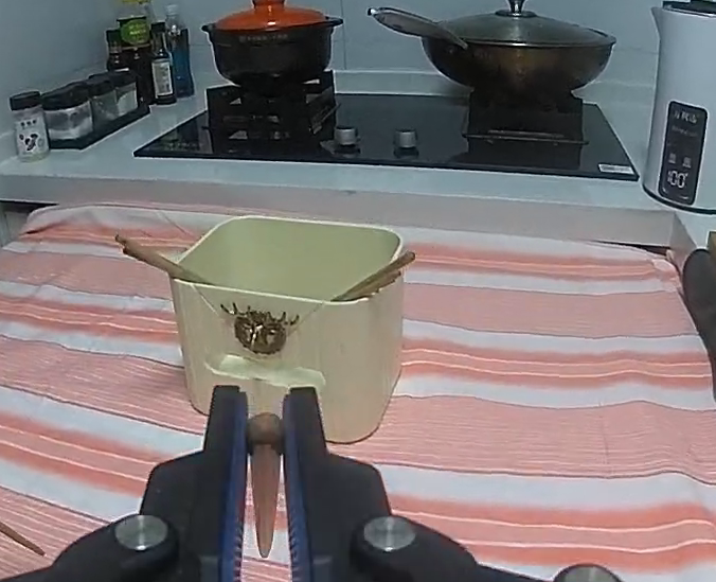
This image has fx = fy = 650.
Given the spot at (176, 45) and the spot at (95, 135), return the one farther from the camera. the spot at (176, 45)
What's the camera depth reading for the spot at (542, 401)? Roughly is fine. 516 mm
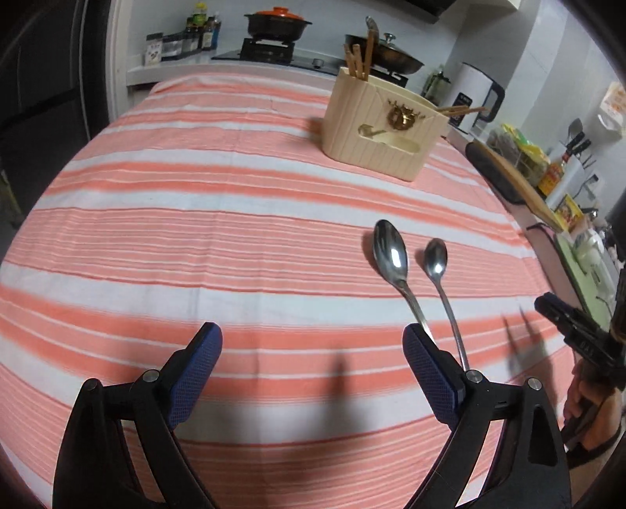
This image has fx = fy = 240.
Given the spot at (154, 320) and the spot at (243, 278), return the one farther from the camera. the spot at (243, 278)
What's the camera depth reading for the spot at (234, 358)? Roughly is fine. 140 mm
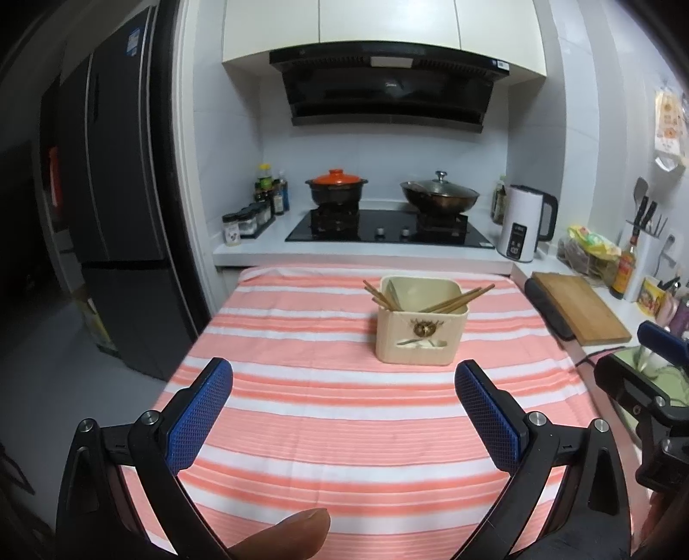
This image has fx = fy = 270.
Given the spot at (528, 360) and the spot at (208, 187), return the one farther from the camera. the spot at (208, 187)
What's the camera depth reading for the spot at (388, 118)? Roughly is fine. 1012 mm
